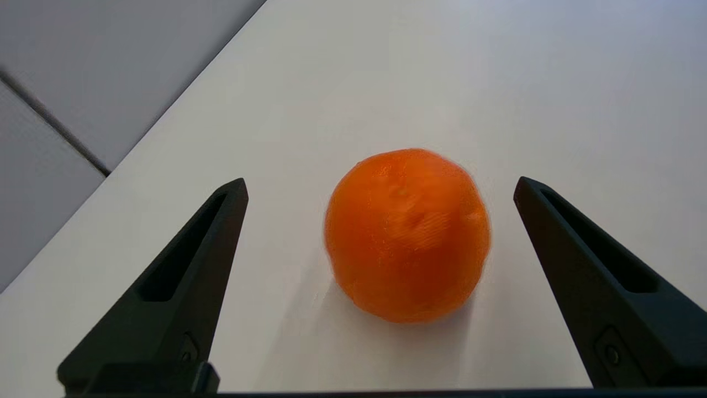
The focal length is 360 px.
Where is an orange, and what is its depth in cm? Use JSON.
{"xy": [406, 221], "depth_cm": 13.1}
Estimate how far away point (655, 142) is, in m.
0.237
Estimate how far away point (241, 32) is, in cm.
33.4
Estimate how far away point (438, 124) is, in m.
0.256
